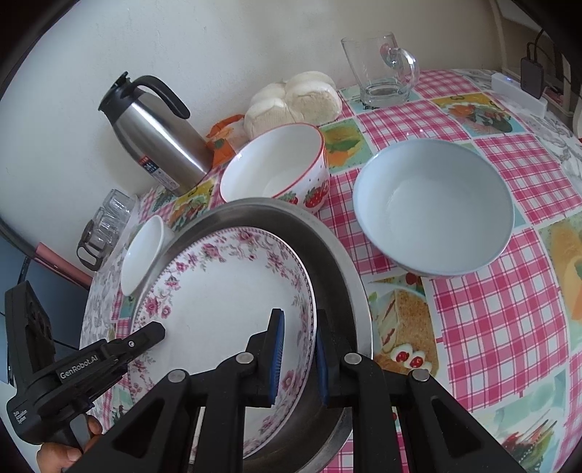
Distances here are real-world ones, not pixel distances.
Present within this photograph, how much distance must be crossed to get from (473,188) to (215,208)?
0.21 m

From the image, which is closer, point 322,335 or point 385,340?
point 322,335

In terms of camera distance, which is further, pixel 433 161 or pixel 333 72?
pixel 333 72

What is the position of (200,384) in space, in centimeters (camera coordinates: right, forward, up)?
(-3.5, 6.8, -4.8)

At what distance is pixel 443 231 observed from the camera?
0.438 feet

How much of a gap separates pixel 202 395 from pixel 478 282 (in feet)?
0.60

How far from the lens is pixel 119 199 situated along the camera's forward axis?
1.568ft

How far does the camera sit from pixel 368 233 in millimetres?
126

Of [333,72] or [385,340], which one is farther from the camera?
[333,72]

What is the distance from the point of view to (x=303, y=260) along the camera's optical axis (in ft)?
0.46

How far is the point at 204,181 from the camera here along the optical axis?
376 mm

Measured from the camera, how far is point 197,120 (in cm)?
41.4

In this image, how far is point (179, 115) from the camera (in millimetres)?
268

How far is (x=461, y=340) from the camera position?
0.377ft

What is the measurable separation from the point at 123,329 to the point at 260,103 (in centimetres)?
43.9

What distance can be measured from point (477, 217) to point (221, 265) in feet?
0.67

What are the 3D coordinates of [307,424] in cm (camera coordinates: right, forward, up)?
(0.6, 8.9, -8.4)

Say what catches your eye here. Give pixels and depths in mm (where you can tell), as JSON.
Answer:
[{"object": "strawberry-print bowl", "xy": [276, 164], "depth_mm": 248}, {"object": "round metal pan", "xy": [327, 240], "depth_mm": 126}, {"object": "glass mug", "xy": [382, 69]}, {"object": "steel thermos jug", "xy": [156, 146], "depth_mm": 300}, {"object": "white squarish bowl", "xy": [142, 255], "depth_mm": 285}, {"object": "pale blue bowl", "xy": [433, 207], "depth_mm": 142}]
